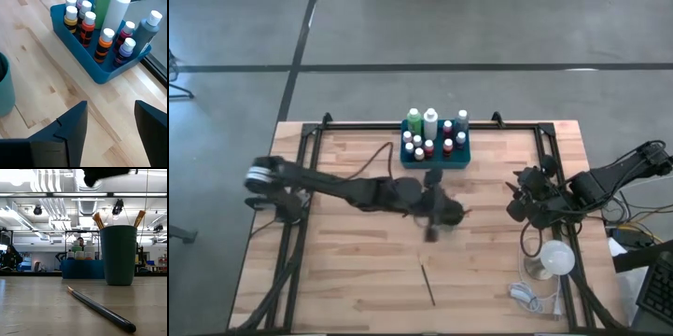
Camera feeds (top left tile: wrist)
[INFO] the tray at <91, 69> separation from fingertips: 271 mm
